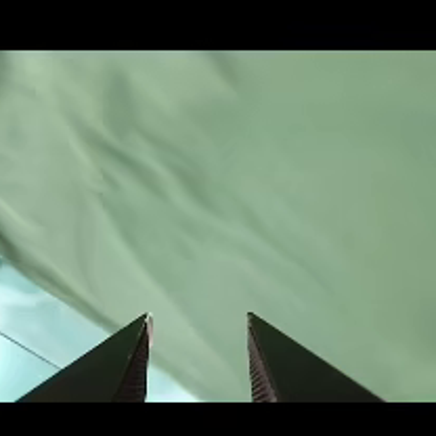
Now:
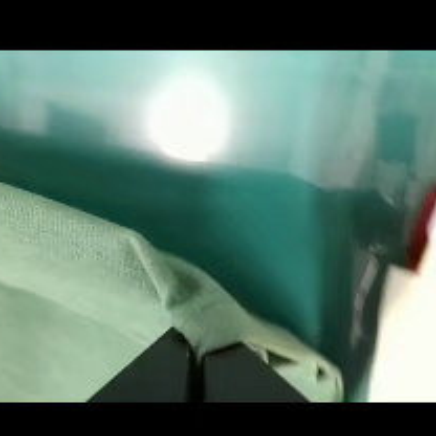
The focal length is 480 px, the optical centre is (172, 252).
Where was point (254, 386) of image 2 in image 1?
on the gripper
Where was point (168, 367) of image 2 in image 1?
on the gripper
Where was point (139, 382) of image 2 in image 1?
on the gripper
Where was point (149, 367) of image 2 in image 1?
on the gripper
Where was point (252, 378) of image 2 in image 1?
on the gripper
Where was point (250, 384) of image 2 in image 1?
on the gripper
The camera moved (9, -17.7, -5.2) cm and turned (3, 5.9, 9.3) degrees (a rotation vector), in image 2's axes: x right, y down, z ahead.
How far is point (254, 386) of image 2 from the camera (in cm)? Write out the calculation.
In image 1: it moves with the camera, so can't triangulate
Depth ≈ 11.0 cm
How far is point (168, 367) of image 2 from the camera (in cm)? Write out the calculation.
In image 1: it moves with the camera, so can't triangulate
Depth ≈ 12.2 cm
